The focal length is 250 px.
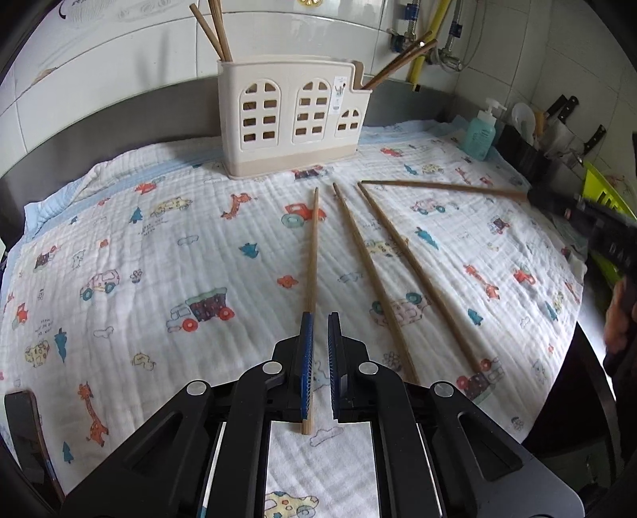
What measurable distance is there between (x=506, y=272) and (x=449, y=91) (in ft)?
1.898

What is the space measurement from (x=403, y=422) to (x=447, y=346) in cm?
14.1

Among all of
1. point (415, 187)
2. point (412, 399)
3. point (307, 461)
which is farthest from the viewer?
point (415, 187)

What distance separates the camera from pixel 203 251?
198mm

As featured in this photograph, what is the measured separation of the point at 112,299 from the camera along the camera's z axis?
0.493 feet

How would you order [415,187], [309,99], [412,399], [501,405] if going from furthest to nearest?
1. [415,187]
2. [309,99]
3. [501,405]
4. [412,399]

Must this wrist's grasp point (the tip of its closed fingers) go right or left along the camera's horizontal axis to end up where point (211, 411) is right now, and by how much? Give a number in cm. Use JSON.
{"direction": "left", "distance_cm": 3.4}

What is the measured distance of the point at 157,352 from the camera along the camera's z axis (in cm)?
13.5

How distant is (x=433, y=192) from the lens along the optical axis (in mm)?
313

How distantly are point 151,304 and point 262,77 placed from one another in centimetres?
23.1

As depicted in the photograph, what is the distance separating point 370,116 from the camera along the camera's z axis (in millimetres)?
446

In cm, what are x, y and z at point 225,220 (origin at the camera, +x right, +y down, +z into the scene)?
(-9.4, -3.6, 22.5)

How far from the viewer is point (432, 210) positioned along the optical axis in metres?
0.285

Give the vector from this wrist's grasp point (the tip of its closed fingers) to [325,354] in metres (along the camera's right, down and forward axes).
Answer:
(0.003, 0.031, 0.026)

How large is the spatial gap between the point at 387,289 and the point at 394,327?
0.120 ft

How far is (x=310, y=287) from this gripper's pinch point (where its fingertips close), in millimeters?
60

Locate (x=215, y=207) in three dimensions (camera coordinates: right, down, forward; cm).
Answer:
(-11.0, -5.2, 23.6)

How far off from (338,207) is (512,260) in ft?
0.773

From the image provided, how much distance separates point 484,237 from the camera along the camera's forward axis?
0.874 ft

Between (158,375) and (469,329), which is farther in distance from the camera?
(469,329)

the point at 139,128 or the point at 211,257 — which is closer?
the point at 211,257

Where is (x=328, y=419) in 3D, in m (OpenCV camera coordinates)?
(0.004, 0.100, 0.128)

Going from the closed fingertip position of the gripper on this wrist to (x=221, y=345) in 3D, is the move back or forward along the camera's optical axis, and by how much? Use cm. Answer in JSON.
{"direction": "forward", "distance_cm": 1.9}

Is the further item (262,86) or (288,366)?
(262,86)

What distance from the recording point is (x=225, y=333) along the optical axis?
15.6 cm

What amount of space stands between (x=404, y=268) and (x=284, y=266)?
0.351ft

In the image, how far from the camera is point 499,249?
25.7cm
